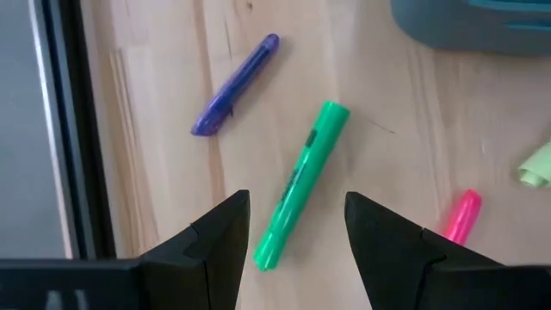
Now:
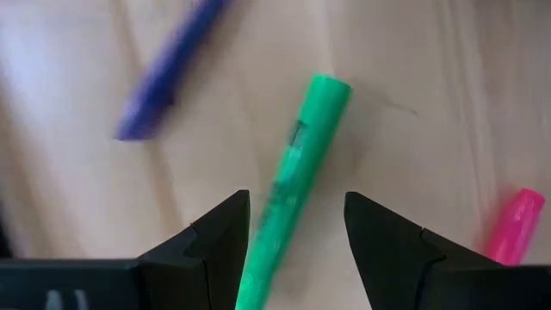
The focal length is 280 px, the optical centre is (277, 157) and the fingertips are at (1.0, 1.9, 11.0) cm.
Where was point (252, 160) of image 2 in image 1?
[279, 154]
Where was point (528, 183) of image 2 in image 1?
[472, 186]
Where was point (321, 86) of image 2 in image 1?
[329, 108]
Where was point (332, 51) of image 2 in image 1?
[339, 86]
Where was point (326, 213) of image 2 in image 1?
[329, 195]
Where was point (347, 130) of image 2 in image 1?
[345, 139]
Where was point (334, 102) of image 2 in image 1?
[337, 119]
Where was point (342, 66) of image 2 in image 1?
[345, 97]
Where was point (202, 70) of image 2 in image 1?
[252, 94]
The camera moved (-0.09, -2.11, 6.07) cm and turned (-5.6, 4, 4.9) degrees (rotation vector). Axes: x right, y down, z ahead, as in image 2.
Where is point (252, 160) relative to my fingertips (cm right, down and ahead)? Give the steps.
Match in image 1: (279, 154)
Lens distortion: small
With the camera's turn undone = (279, 154) rotated by (5.6, -4, -4.9) degrees = (258, 127)
Shift in y = 127 - 160 = -33 px
Pixels from centre = 127 - 157 = -30 px
Depth = (focal length · move down - pixels from centre · move ahead) / shift = (280 · (-2.11) - (-30) · 6.07) / (-33) = (-590.8 - (-182.1)) / (-33) = -408.7 / (-33) = 12.4 cm
Right of the camera = (x - centre x) · depth / focal length = (252 - 277) · 12.4 / 280 = -1.1 cm
Down from the camera = (y - centre y) · depth / focal length = (160 - 157) · 12.4 / 280 = 0.1 cm
Offset = (right, down, depth) - fingertips = (-1.1, 0.1, 12.4) - (1.0, 1.9, 11.0) = (-2.1, -1.8, 1.4) cm
Between the fingers? no
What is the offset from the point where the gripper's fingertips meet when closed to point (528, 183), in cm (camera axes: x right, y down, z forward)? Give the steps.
Match in image 1: (472, 186)
Lens distortion: small
With the camera's turn undone = (472, 186) rotated by (5.6, -4, -4.9) degrees = (444, 143)
Shift in x = 444 - 528 = -84 px
Pixels from centre = 444 - 277 = 167 px
Depth = (focal length · move right - pixels from centre · move ahead) / shift = (280 · (-0.09) - 167 · 6.07) / (-84) = (-25.2 - 1013.69) / (-84) = -1038.89 / (-84) = 12.4 cm
Right of the camera ≈ 11.3 cm
Down from the camera ≈ 1.2 cm
Offset = (right, down, depth) - fingertips = (11.3, 1.2, 12.4) - (1.0, 1.9, 11.0) = (10.3, -0.7, 1.4) cm
Between the fingers? no
